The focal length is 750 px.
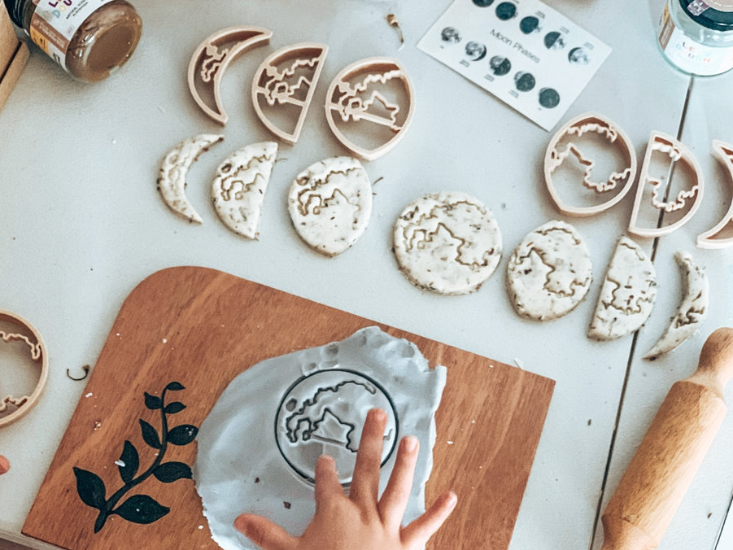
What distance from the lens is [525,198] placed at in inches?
29.7

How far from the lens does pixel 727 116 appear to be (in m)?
0.79

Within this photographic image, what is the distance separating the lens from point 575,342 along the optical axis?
28.0 inches

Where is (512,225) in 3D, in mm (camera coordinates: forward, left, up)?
(743, -146, 49)

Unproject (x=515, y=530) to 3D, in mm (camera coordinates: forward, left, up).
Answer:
(657, -131, -225)

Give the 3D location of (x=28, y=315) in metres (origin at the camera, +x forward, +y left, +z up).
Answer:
(0.71, 0.32, -0.04)

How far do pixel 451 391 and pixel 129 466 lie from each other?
29 cm

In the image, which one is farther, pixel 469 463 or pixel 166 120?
pixel 166 120

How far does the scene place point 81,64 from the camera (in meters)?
0.74

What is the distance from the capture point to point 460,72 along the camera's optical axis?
2.62 feet

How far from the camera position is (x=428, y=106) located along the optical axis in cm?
79

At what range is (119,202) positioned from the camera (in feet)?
2.47

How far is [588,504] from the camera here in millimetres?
667

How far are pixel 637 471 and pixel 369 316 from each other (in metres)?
0.27

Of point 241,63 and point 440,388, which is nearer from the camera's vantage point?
point 440,388

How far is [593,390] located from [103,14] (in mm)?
594

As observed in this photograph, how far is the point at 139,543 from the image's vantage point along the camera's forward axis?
0.63 metres

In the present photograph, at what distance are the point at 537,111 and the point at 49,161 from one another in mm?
508

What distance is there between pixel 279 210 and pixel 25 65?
1.07ft

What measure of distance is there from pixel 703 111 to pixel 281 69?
1.48 ft
